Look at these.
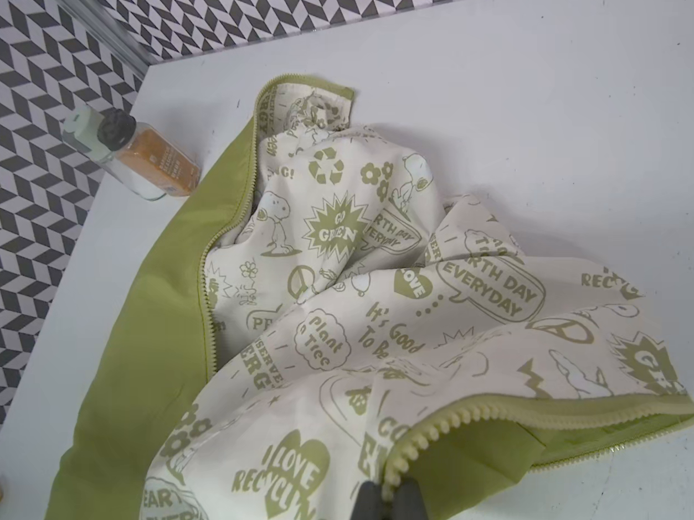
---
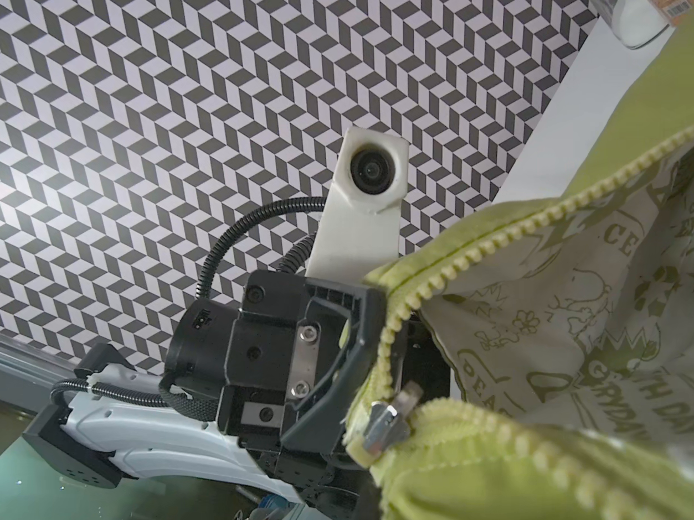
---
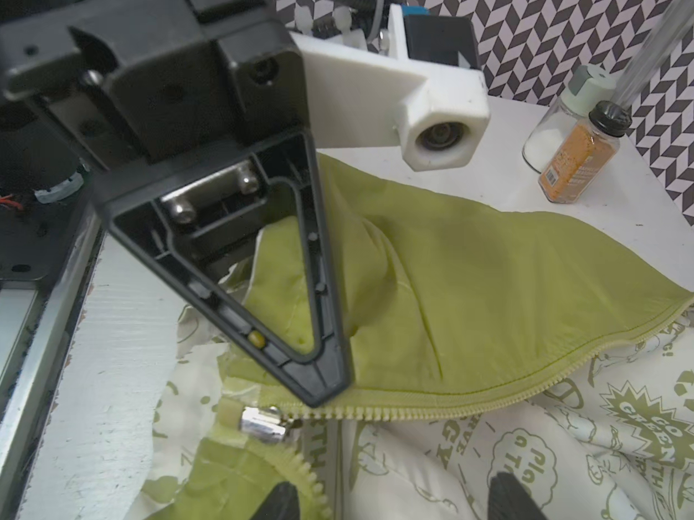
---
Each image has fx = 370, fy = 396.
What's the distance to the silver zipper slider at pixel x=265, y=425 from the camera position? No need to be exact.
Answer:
It's roughly 0.12 meters from the lens.
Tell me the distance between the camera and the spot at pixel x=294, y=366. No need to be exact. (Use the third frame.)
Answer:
I'd estimate 0.12 meters.
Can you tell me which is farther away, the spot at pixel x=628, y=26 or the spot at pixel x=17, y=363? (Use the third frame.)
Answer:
The spot at pixel x=628, y=26 is the farther one.
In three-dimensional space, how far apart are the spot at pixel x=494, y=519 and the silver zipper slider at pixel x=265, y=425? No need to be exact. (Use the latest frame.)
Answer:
Estimated: 0.08 meters.
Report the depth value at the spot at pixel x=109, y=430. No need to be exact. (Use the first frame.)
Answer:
Depth: 0.36 meters.
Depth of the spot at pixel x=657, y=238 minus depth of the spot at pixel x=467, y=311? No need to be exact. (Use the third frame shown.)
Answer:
Roughly 0.24 meters.
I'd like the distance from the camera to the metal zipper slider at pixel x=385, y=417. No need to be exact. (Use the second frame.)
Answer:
I'd estimate 0.08 meters.
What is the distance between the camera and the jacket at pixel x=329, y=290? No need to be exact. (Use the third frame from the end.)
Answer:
The depth is 0.28 meters.
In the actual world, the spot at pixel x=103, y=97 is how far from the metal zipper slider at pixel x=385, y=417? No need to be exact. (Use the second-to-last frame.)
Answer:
roughly 0.61 meters
